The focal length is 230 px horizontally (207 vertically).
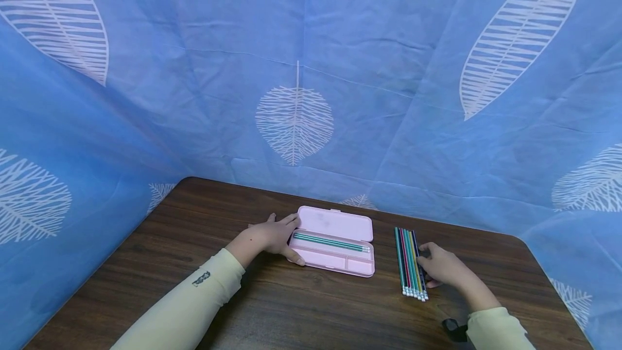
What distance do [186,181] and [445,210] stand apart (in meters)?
0.73

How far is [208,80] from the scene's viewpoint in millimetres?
407

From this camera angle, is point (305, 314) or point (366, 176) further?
point (366, 176)

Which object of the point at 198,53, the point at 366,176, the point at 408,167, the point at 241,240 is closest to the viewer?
the point at 198,53

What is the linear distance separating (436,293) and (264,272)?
0.39m

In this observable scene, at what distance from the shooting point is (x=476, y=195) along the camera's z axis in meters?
0.54

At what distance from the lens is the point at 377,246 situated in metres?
0.59

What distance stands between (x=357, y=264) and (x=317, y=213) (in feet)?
0.58

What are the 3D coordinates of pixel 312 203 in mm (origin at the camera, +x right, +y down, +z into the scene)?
(25, 89, 675)

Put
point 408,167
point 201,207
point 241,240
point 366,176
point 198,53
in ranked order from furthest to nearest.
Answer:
point 201,207 → point 366,176 → point 408,167 → point 241,240 → point 198,53

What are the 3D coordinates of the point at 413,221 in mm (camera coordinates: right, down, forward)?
(323, 148, 684)

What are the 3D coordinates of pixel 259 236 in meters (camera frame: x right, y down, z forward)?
(-0.082, 0.126, 0.430)

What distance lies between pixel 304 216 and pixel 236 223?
178mm

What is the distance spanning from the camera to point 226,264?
386mm

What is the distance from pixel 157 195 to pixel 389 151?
1.915 ft

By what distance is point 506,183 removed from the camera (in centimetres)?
50.9

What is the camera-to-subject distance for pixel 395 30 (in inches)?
12.54

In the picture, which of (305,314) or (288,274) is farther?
(288,274)

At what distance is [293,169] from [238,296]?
33.5cm

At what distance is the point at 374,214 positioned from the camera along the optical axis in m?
0.67

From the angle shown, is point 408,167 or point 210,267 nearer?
point 210,267

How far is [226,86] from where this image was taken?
1.389ft

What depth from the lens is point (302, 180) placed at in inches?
24.86
